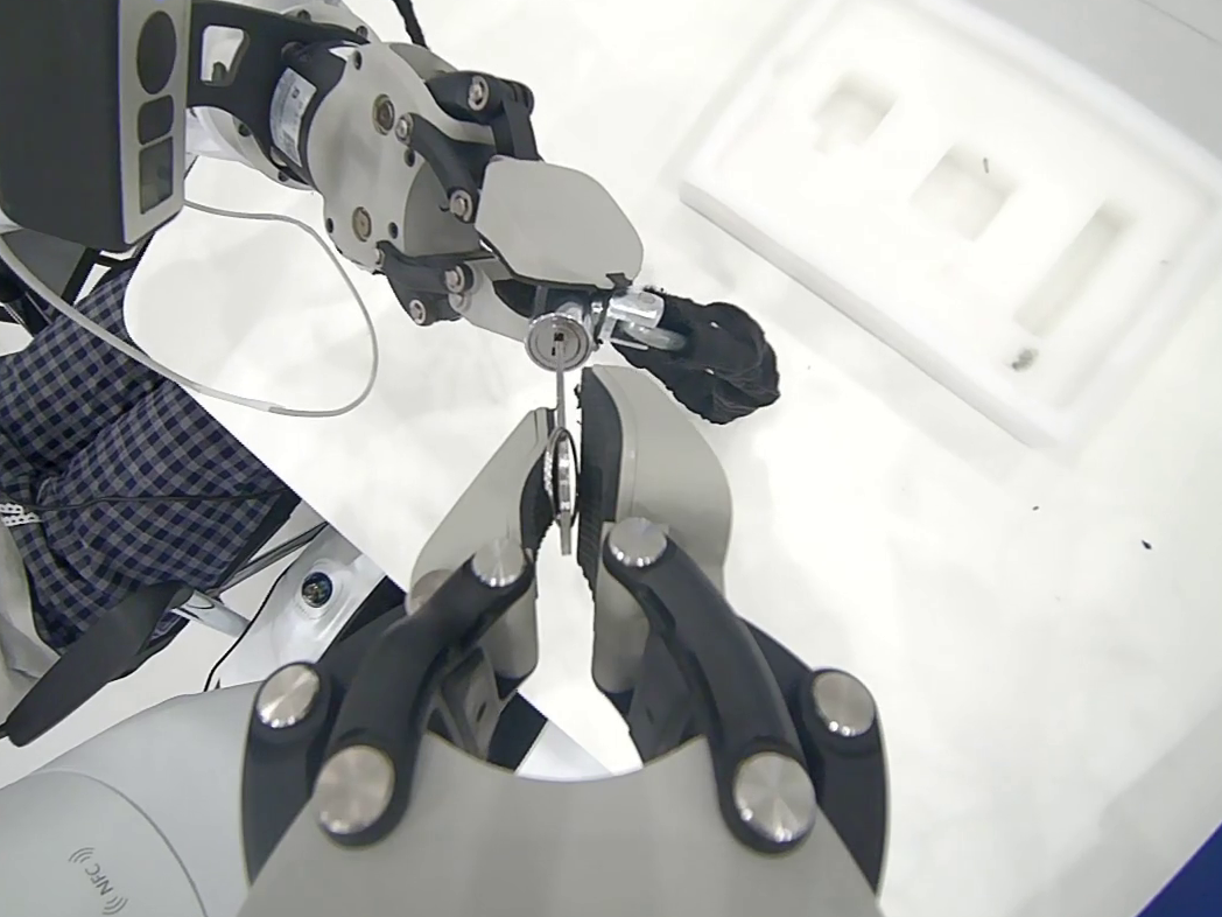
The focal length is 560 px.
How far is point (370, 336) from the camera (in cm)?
49.3
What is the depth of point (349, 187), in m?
0.204
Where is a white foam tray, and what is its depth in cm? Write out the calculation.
Location: (994, 210)
Opposite edges: (766, 50), (1167, 333)
Span in pixels = √((1167 − 766)² + (333 − 50)²) = 491 px
Real span ≈ 32.1 cm
Distance = focal length × real span ÷ span in pixels = 560 × 32.1 ÷ 491 = 36.6 cm
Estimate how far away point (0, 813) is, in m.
0.266
